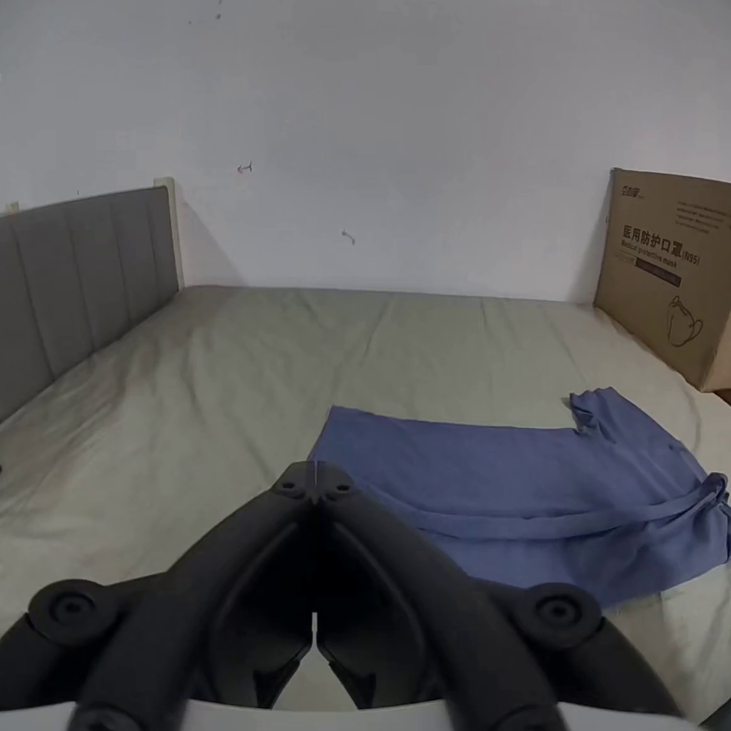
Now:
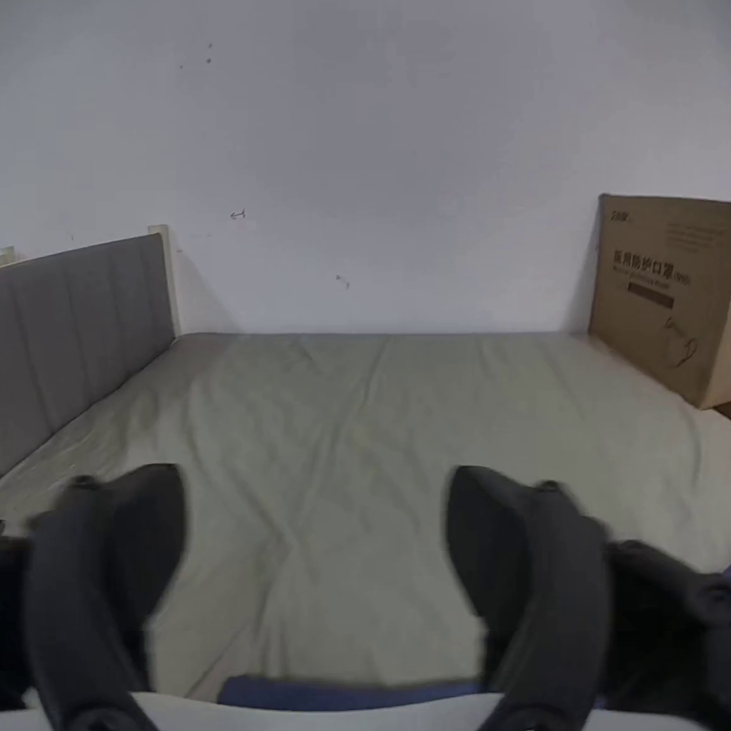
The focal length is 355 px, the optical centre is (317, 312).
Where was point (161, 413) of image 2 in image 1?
[162, 360]
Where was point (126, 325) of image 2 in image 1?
[130, 275]
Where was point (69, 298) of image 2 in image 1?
[73, 246]
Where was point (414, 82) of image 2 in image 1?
[428, 42]
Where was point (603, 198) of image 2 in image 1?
[614, 172]
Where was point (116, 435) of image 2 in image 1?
[116, 381]
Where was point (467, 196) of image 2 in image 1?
[478, 159]
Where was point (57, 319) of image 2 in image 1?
[60, 266]
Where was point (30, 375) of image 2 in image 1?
[31, 321]
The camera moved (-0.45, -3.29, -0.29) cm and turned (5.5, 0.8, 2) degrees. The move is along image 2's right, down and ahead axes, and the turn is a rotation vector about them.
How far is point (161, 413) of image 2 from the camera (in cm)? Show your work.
Match in image 1: (162, 360)
Lens distortion: too large to triangulate
Depth by eye ≈ 68.8 cm
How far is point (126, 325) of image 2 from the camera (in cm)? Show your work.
Match in image 1: (130, 275)
Lens distortion: too large to triangulate
Depth by eye ≈ 88.7 cm
